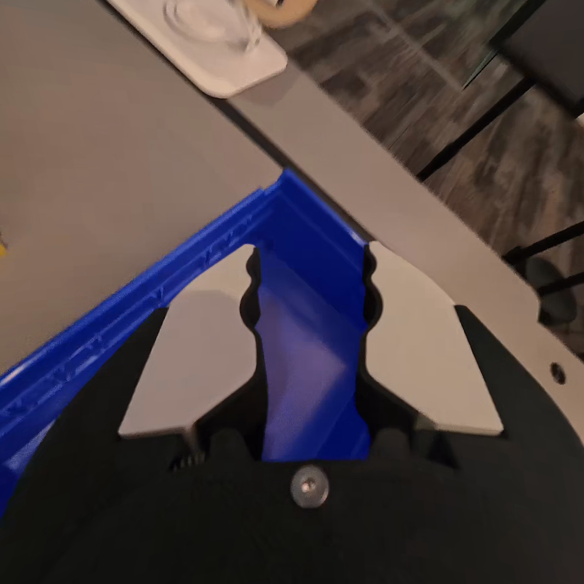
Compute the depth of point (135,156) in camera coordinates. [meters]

Point (135,156) sits about 0.338 m away.

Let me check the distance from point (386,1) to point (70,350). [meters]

Estimated: 3.162 m.

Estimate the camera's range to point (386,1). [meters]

It's about 2.215 m away.

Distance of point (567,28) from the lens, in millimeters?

Looks like 485 mm.

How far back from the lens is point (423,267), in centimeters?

Estimated at 43.5 cm.

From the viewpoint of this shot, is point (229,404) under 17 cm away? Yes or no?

Yes.

